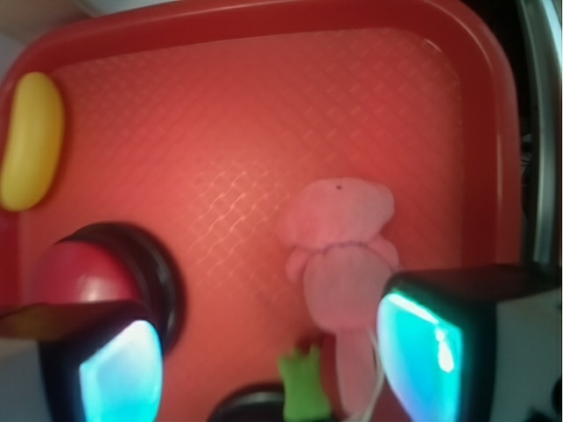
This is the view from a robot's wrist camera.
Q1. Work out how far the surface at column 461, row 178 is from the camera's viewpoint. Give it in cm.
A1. 13.3 cm from the camera.

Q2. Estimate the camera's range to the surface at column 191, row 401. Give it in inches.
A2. That's 6.2 in.

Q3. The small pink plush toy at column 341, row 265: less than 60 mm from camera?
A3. no

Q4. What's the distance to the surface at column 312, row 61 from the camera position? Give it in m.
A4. Around 0.147 m.

